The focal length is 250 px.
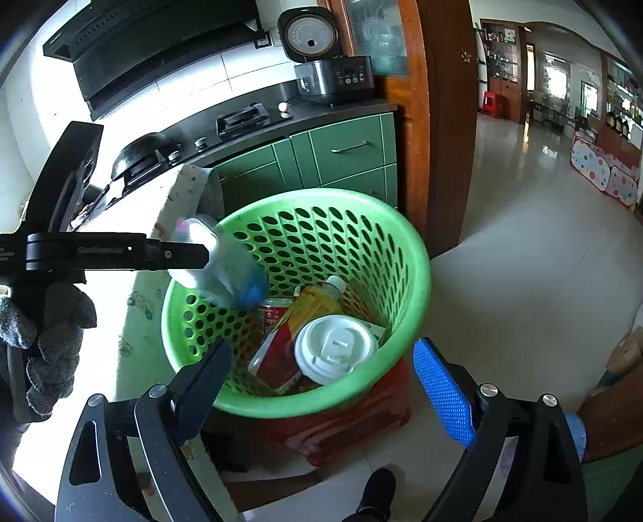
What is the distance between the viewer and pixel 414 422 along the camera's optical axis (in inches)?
27.98

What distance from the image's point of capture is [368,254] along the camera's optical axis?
0.317 metres

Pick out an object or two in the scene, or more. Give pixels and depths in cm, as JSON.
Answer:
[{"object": "bottle", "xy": [309, 304], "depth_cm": 31.0}, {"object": "can", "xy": [225, 264], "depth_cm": 19.5}, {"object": "white lid", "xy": [335, 347], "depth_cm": 24.9}]

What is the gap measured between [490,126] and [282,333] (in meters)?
4.129

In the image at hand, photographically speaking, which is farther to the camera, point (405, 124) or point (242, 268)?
point (405, 124)

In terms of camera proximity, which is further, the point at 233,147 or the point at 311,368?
the point at 233,147

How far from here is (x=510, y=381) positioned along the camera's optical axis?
2.285ft

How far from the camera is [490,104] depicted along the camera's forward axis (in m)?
2.826

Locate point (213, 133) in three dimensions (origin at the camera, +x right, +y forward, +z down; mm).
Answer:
(-434, 820, -568)

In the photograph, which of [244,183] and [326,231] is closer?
[326,231]

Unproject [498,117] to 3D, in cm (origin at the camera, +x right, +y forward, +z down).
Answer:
(324.3, 292.6, -284.9)

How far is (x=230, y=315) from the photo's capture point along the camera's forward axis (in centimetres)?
32.8

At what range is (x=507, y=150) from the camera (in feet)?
6.490

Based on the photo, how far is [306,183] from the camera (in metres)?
0.809

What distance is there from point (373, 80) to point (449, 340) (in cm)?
105.2

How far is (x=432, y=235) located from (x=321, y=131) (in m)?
0.686

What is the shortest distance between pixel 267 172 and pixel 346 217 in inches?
21.05

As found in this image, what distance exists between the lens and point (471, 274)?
106.7 centimetres
